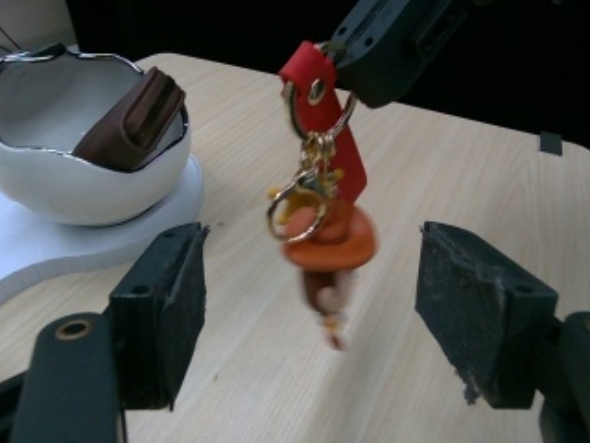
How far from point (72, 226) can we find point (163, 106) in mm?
116

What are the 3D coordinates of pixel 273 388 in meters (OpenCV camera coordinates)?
(-0.011, 0.089, 0.212)

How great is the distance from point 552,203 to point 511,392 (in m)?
0.336

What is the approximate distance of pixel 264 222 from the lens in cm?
31.7

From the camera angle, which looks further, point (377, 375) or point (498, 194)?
point (498, 194)

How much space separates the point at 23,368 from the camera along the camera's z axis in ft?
0.696

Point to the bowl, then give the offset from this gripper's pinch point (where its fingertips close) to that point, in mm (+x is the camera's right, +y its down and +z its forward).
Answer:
(74, 181), offset (-133, -31, 112)

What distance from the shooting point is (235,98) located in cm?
49.7

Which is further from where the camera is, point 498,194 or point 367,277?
point 498,194

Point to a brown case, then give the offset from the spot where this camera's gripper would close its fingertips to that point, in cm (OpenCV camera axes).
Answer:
(133, 119), offset (-9.7, -6.6, 11.1)

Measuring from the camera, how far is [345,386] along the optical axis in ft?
0.706

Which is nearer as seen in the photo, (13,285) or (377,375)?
(377,375)

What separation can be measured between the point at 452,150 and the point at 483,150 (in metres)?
0.033

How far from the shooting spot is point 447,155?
1.342 feet

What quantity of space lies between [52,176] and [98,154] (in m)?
0.028

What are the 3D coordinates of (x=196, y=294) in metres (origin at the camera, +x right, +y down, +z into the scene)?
(-0.023, 0.017, 0.091)

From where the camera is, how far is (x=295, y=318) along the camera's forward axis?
248 millimetres

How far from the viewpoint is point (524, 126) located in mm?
892

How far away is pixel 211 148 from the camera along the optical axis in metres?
0.402

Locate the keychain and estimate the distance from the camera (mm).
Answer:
[323,209], 136 mm
